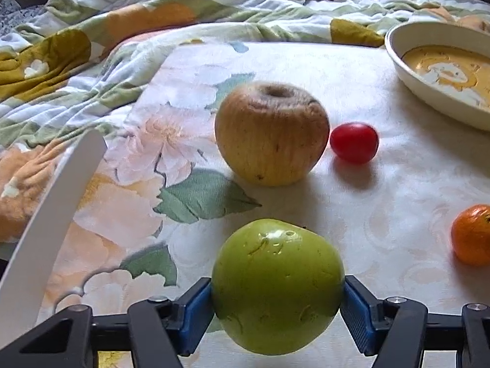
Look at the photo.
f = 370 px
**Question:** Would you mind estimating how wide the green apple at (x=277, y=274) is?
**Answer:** 0.047 m.

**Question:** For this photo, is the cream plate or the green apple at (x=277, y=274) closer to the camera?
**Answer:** The green apple.

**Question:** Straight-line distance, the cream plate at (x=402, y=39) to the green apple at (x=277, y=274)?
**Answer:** 0.322 m.

